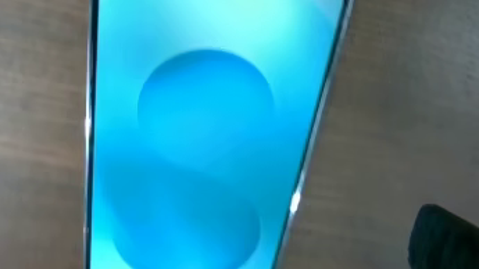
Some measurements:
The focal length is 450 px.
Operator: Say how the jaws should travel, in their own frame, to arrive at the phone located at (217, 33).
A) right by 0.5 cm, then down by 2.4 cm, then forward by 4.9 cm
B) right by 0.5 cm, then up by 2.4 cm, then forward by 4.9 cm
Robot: B
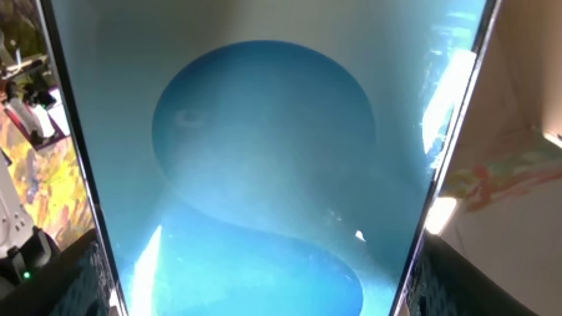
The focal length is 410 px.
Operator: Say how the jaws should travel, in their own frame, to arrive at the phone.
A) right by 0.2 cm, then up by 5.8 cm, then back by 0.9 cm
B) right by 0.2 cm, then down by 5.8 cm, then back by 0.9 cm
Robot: A
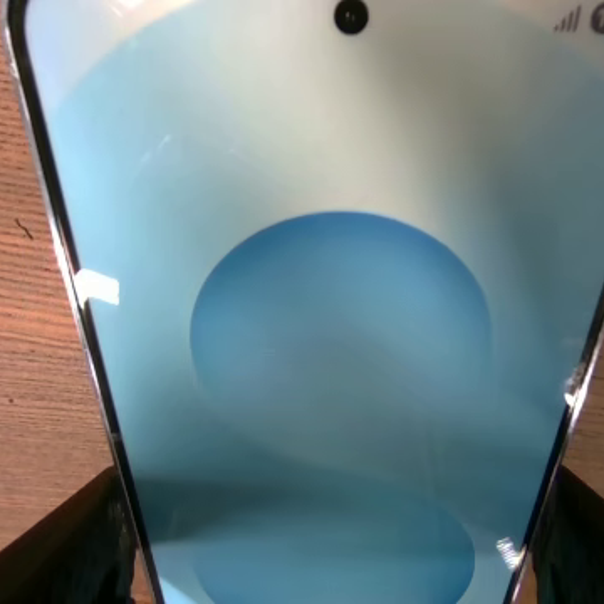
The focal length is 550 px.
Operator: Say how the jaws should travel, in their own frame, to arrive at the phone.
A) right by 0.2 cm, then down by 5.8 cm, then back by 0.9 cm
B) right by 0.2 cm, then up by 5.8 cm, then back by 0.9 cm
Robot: B
